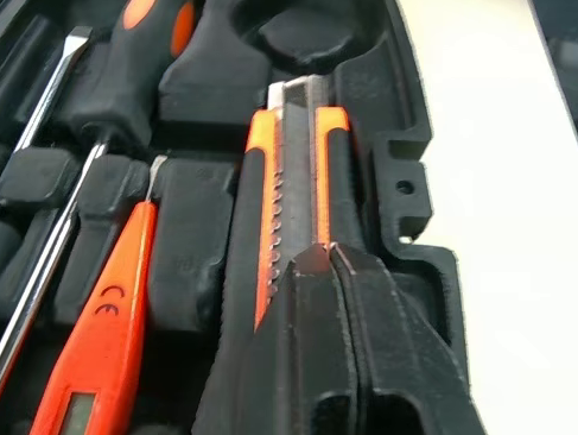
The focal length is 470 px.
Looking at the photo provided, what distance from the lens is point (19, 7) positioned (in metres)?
0.164

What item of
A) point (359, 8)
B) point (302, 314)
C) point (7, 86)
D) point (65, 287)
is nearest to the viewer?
point (302, 314)

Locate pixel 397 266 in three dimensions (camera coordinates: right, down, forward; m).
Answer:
(0.026, 0.012, 0.111)

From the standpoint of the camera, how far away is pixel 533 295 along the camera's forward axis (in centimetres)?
12.8

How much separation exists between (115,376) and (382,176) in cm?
8.0

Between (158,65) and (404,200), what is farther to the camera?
(158,65)

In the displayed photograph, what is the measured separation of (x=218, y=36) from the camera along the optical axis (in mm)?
167

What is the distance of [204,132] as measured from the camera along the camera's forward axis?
5.76 inches

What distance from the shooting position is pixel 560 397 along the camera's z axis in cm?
11.1

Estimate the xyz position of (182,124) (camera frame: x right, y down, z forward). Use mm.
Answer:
(-33, -29, 145)

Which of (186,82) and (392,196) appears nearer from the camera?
(392,196)

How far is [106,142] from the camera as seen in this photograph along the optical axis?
5.43 inches

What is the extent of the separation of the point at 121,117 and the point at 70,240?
0.138ft

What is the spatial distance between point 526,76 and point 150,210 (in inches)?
6.18

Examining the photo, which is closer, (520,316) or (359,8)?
(520,316)

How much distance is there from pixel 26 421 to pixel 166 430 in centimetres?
3.2

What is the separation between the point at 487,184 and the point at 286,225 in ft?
0.255

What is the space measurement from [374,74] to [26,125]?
0.112 m

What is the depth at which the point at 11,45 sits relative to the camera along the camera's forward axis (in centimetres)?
15.8

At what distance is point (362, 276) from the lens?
78 mm

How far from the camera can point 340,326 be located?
2.50 inches

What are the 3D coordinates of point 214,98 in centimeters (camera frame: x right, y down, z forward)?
(-2.4, -3.7, 14.9)

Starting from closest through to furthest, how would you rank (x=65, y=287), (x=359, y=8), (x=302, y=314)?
(x=302, y=314) < (x=65, y=287) < (x=359, y=8)
